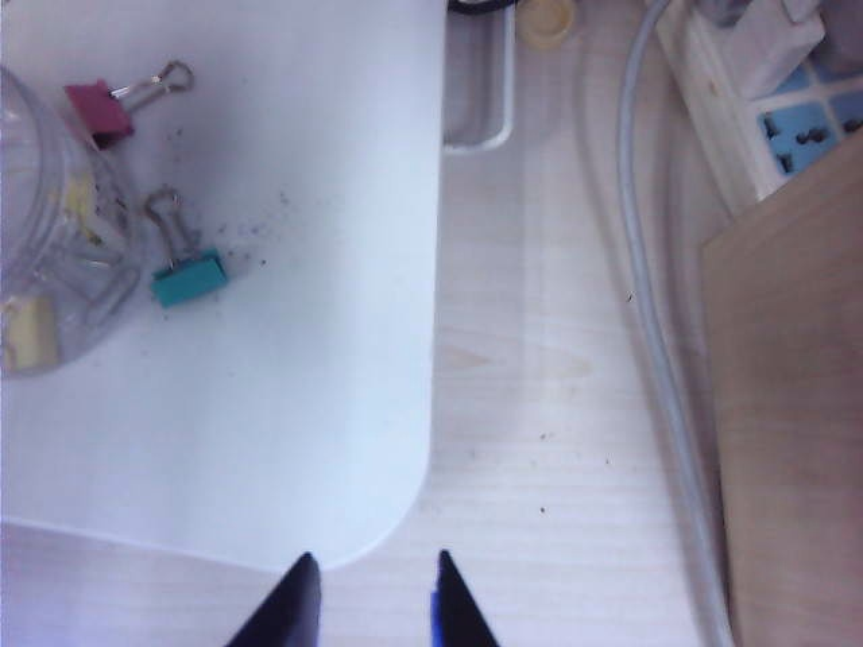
**I want a half-size crop that includes the teal clip at (186, 276). Which half do I discard, left or right?**
right

**To find the pink clip at (101, 109) in a copy of this photo flipped top-to-bottom, should you look on the left or right?**
left

**If a wipe transition reveals the image starting from the left edge, is the gripper revealed before or after the pink clip at (101, 109)?**
after

